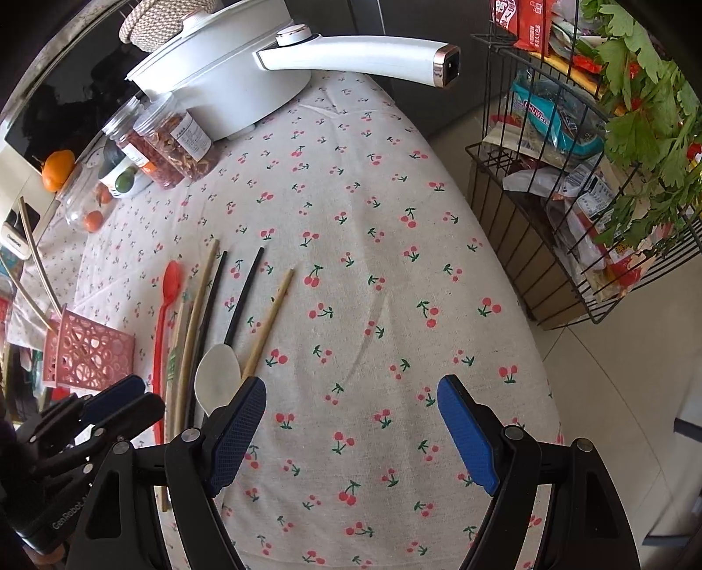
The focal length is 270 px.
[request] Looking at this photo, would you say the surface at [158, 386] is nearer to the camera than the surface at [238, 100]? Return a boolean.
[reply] True
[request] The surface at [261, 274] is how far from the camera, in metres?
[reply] 0.210
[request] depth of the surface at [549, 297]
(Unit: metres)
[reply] 0.318
